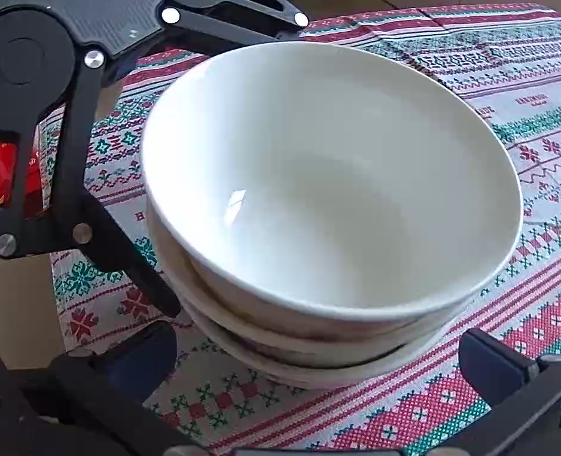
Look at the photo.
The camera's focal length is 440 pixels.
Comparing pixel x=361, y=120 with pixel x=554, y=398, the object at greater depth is pixel x=361, y=120.
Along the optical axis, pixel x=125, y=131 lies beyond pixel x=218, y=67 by 13.0 centimetres.
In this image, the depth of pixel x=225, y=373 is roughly 17.0 centimetres.
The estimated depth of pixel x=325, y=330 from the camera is 9.6 centimetres.
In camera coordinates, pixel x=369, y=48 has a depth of 33.8 centimetres.
